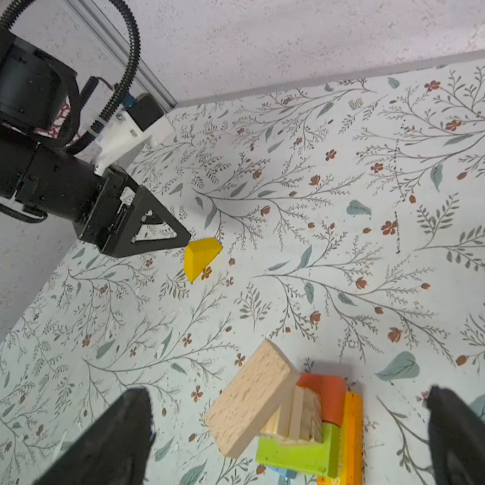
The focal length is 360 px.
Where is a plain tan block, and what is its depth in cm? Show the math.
Location: (262, 386)
Endpoints: (229, 383), (269, 417)
Apparent span = sqrt((269 - 229)**2 + (417 - 383)**2) = 52 px
True span ~ 3.1 cm
Depth = focal length * true span / apparent span = 360 * 3.1 / 52 = 21.5 cm
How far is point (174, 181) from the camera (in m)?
0.639
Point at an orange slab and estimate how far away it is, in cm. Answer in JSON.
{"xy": [327, 386], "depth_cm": 27.5}
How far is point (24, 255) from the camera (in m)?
0.702
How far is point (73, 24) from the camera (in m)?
0.744
